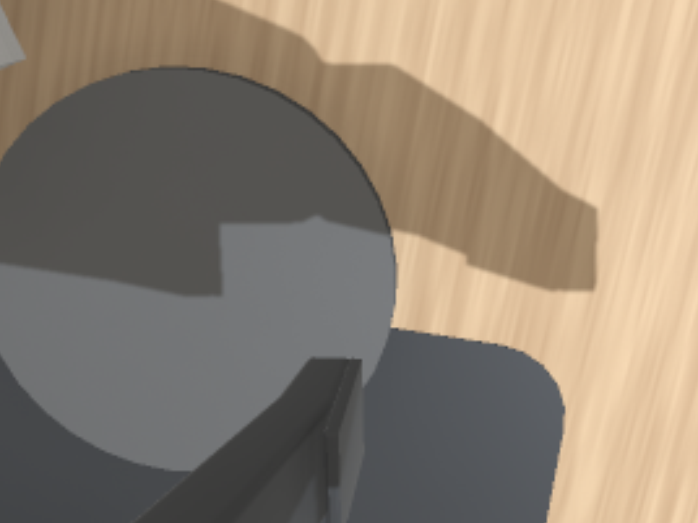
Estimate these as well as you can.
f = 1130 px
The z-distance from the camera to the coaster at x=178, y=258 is 234 mm.
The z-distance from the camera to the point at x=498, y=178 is 224 mm.
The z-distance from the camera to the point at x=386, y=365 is 239 mm.
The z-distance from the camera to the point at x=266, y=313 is 235 mm.
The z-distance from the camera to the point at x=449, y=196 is 227 mm.
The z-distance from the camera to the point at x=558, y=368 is 234 mm.
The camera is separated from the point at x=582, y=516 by 243 mm.
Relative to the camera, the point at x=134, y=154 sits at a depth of 229 mm.
